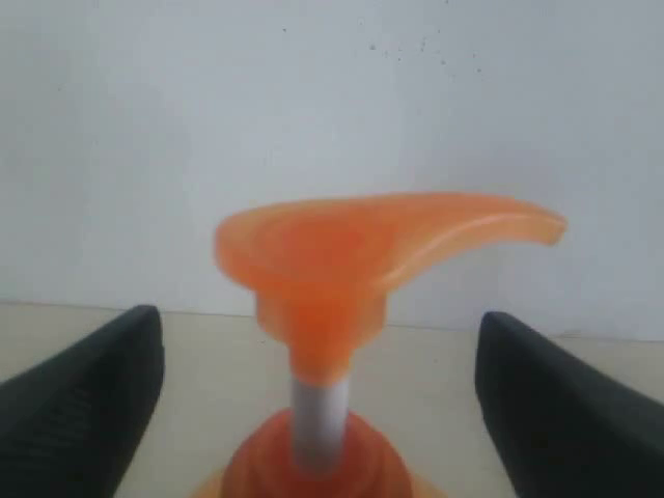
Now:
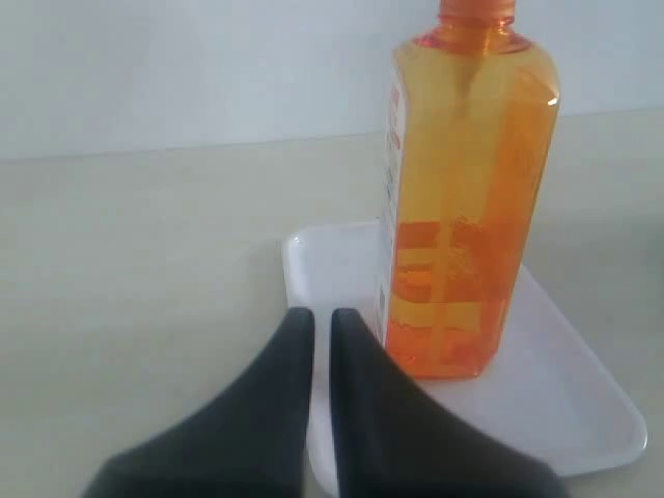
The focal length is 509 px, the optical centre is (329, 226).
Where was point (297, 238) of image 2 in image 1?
out of view
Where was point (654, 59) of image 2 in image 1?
out of view
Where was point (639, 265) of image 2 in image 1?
out of view
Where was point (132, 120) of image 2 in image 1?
[102, 277]
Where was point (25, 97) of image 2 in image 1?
out of view
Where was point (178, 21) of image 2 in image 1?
[160, 181]
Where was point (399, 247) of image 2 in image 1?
out of view
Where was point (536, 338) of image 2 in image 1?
out of view
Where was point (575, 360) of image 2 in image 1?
out of view
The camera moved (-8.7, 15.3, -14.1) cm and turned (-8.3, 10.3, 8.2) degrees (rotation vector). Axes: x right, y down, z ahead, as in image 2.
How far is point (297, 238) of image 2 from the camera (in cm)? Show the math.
In image 1: out of view, so can't triangulate
Estimated depth ≈ 47.3 cm
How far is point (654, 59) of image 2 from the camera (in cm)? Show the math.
In image 1: out of view, so can't triangulate
Estimated depth ≈ 69.6 cm
